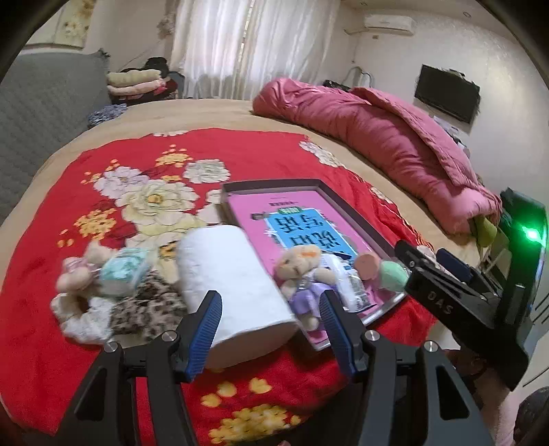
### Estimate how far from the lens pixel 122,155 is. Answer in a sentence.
Relative to the camera, pixel 122,155 sits at a depth of 17.9 inches.

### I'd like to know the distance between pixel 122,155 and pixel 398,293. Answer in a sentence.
Going straight from pixel 122,155 to pixel 398,293 covers 28.3 inches.

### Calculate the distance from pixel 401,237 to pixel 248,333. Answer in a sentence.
The actual distance between pixel 401,237 and pixel 248,333 is close to 15.4 inches.

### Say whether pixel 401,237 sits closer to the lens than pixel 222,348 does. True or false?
False.

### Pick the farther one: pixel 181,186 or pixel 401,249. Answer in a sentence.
As for pixel 181,186 and pixel 401,249, the farther away is pixel 181,186.

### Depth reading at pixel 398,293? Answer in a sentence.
Looking through the camera, pixel 398,293 is about 10.4 inches away.

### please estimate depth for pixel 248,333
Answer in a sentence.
Pixel 248,333 sits 5.6 inches from the camera.

